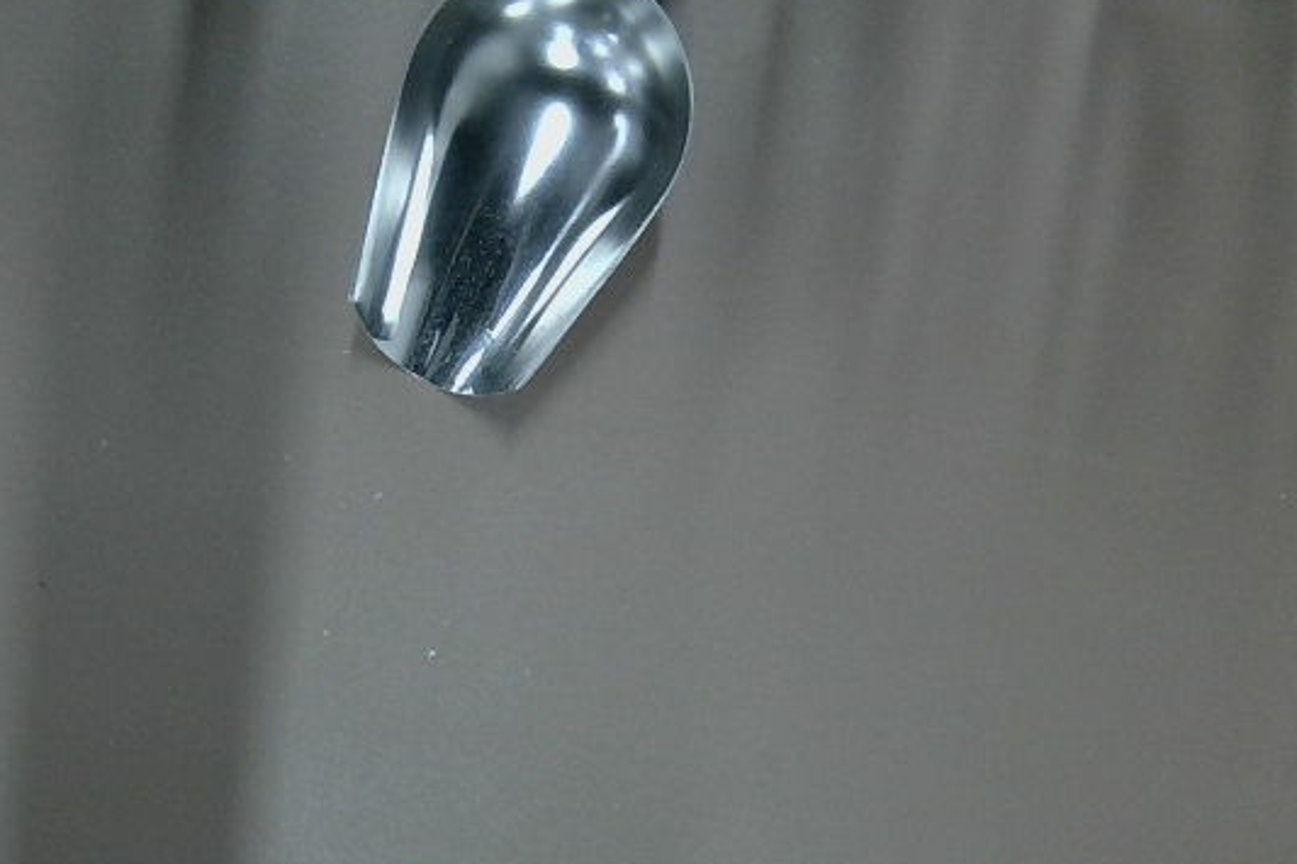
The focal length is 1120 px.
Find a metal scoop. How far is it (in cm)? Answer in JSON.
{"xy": [543, 118], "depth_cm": 37.9}
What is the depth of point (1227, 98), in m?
0.422
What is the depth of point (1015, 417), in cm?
42.9
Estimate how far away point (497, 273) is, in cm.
39.1
